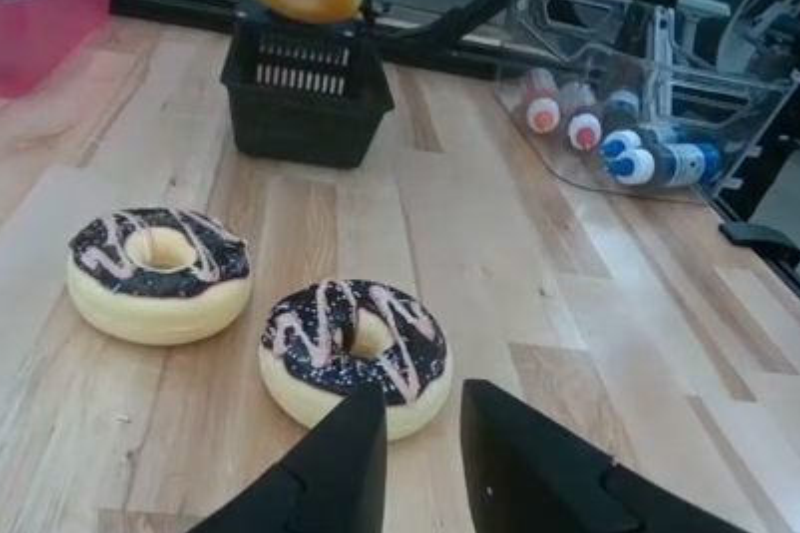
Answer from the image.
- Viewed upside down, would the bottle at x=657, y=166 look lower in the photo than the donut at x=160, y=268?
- yes
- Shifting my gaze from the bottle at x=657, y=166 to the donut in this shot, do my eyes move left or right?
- left
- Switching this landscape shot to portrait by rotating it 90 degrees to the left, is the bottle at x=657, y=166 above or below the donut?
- above
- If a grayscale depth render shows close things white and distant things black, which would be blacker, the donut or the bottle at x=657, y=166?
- the bottle
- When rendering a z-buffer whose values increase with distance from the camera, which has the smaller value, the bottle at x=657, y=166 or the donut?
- the donut
